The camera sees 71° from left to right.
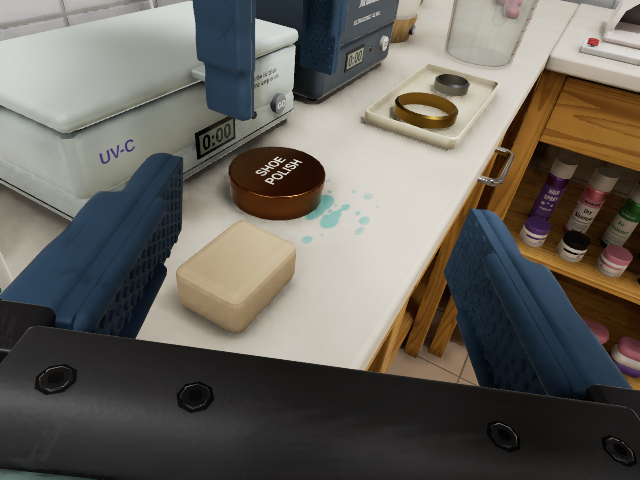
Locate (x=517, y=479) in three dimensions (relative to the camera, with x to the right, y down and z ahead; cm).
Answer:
(2.6, 3.1, 5.8)

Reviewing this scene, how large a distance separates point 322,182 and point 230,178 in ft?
0.22

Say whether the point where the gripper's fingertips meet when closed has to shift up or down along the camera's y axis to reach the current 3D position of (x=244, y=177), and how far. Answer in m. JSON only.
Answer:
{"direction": "up", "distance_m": 0.038}

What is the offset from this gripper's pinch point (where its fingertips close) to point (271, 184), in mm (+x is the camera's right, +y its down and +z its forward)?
(-36, -33, 169)

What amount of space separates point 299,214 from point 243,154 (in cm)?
7.0

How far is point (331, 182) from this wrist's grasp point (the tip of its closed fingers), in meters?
0.22

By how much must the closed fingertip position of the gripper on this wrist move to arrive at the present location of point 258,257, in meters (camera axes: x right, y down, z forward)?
(-0.036, 0.017, 0.097)

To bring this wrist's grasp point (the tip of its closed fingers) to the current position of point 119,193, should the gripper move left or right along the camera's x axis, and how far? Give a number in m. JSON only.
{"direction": "left", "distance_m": 0.053}

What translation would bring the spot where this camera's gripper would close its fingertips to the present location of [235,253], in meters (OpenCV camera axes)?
(-0.049, 0.015, 0.098)

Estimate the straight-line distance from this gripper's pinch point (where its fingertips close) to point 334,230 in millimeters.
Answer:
171

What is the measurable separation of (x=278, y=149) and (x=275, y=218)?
0.07 meters

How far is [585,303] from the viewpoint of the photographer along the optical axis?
4.313 ft

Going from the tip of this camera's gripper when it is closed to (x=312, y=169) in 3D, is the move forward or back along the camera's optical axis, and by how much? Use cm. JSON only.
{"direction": "forward", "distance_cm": 19.0}

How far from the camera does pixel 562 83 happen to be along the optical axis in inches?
30.12

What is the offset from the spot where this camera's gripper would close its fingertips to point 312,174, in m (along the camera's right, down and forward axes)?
(-0.007, -0.042, 0.184)

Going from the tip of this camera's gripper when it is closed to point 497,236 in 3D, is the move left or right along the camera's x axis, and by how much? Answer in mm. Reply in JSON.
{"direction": "right", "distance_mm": 53}

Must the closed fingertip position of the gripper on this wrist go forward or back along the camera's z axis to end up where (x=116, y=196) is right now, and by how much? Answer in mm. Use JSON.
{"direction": "back", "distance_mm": 40}

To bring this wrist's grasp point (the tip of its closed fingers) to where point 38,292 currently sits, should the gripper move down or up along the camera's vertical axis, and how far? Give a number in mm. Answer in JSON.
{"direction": "down", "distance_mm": 17}

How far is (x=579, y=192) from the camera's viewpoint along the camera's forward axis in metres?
1.25

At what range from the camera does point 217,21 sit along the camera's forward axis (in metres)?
0.23
